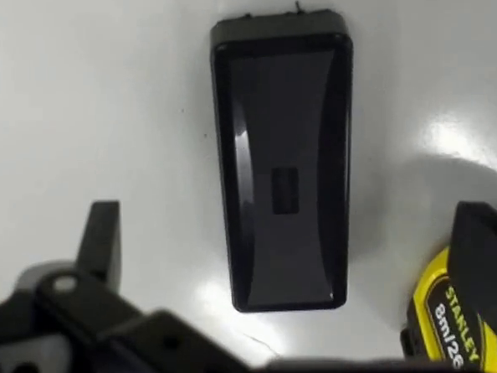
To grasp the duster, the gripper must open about 4.7 cm.
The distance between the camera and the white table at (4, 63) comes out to 24.7 cm.
